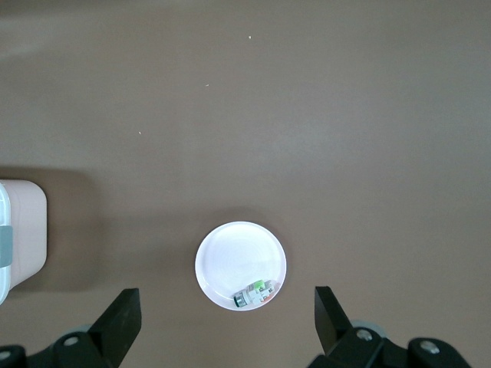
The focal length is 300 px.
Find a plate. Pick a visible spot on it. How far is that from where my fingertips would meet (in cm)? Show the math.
Where the fingertips would meet: pixel (227, 293), depth ≈ 16.4 cm
Plate: pixel (239, 254), depth ≈ 61.2 cm
Ahead = object depth - fingertip depth = 61.2 - 16.4 = 44.8 cm
Right of the fingertips ≈ -0.5 cm
Down from the fingertips ≈ 8.4 cm
Total distance = √(ahead² + right² + down²) = √(44.8² + (-0.5)² + 8.4²) = 45.6 cm
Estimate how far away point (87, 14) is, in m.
0.592
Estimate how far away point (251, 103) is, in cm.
60.0
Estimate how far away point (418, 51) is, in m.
0.593
